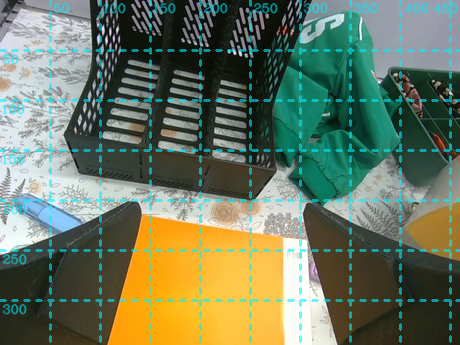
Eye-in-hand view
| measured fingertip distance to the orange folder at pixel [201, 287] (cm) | 22.7 |
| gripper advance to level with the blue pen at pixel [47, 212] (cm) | 9.7 |
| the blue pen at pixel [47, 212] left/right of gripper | left |
